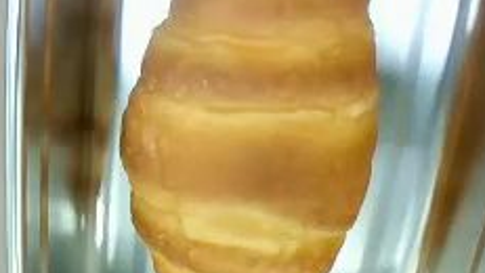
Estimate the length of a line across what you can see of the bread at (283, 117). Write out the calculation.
Real span ≈ 6.2 cm
Edges: (142, 68), (372, 148)
Span in pixels = √((372 - 142)² + (148 - 68)²) = 244 px
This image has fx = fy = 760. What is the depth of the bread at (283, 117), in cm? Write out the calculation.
Distance from the camera = focal length × real span / span in pixels = 760 × 6.2 / 244 = 19.3 cm
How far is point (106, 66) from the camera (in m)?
0.222
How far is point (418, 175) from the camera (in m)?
0.225
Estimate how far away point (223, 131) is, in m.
0.181
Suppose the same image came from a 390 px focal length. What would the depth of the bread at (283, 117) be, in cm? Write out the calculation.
Distance from the camera = focal length × real span / span in pixels = 390 × 6.2 / 244 = 9.9 cm
